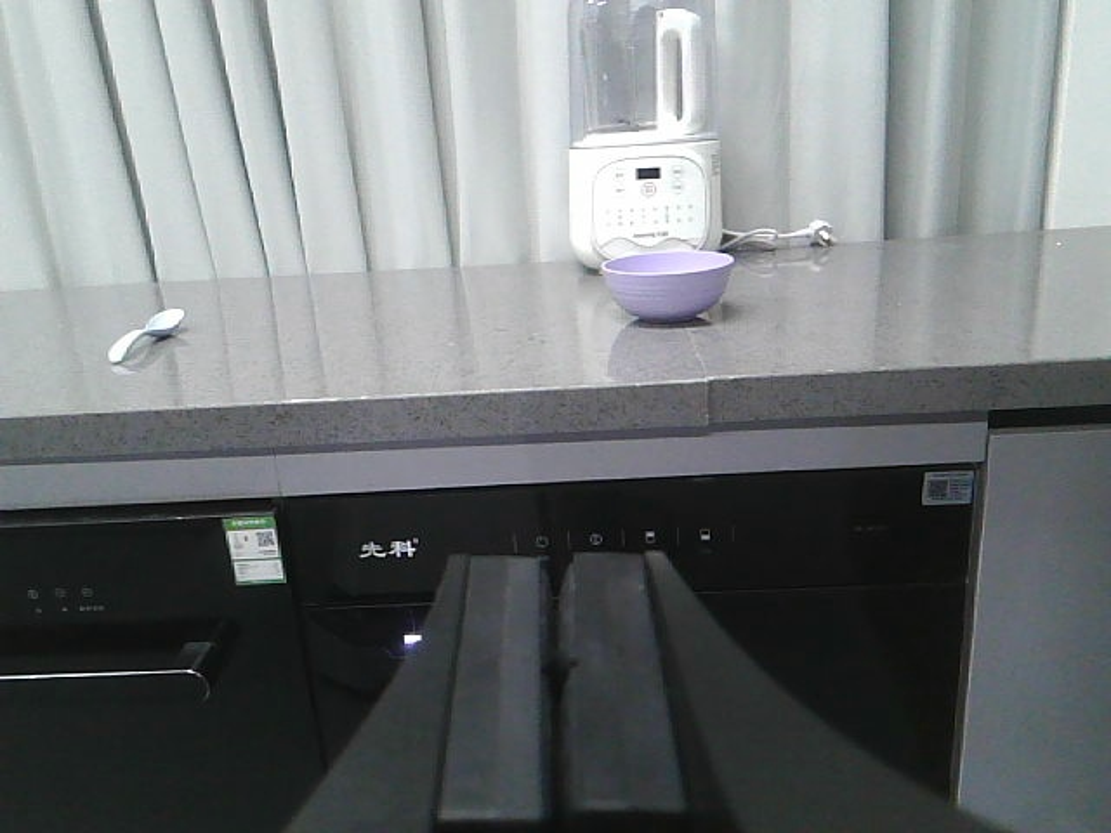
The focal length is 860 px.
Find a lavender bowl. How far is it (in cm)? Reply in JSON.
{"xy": [665, 287], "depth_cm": 83.0}
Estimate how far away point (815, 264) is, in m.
1.130
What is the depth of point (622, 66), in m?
1.135
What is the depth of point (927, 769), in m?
0.806
